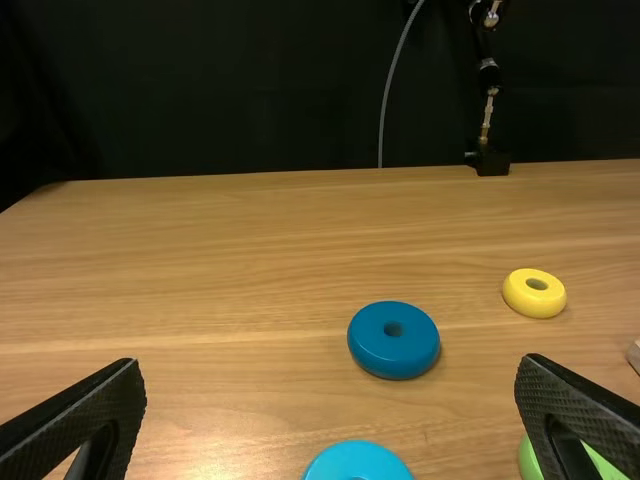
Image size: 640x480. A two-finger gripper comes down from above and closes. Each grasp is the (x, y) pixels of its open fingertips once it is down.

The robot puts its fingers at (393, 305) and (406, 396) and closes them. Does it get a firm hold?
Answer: Yes

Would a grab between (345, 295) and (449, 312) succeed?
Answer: No

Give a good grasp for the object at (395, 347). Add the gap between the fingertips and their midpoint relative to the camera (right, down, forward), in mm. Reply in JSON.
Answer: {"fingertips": [[334, 337], [452, 353]], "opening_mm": 87, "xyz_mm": [51, 80, 290]}

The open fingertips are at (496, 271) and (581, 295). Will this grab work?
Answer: No

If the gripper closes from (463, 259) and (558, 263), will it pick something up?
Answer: No

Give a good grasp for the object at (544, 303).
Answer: [[489, 286], [578, 313]]

